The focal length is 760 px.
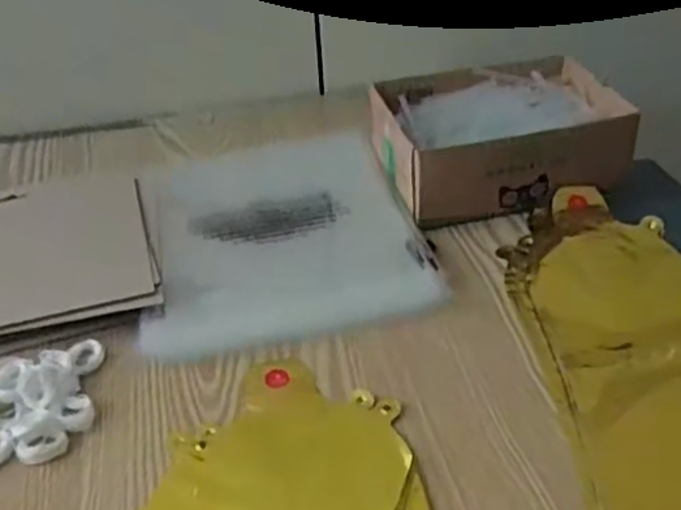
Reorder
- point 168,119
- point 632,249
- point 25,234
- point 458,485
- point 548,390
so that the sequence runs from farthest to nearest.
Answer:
point 168,119 → point 25,234 → point 632,249 → point 548,390 → point 458,485

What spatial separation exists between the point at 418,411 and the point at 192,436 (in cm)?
13.5

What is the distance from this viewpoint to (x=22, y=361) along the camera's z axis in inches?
18.99

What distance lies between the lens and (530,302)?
53.0cm

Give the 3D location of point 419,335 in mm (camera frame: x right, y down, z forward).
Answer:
(53, 53, 504)

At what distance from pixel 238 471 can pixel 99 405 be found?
105 mm

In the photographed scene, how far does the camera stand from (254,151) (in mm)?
714

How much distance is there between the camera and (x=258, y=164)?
2.257 feet

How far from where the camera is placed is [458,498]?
1.338 feet

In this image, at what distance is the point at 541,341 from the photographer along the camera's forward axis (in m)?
0.498

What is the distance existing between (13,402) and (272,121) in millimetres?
403

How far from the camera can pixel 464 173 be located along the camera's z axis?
58.1 cm

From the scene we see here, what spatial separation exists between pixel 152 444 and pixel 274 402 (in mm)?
75

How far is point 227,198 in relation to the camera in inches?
24.91

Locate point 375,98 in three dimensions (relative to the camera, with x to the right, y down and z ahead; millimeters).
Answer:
(30, -133, 646)

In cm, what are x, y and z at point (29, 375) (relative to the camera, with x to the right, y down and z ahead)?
(-19.3, 7.5, 47.3)

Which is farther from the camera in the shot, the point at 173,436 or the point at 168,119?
the point at 168,119

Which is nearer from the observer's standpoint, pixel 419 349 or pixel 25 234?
pixel 419 349

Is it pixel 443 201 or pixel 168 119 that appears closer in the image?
pixel 443 201

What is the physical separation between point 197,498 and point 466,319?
211 millimetres

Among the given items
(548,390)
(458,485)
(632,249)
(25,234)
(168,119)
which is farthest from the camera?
(168,119)

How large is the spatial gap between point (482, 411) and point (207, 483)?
6.48 inches

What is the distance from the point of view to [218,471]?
0.428 metres
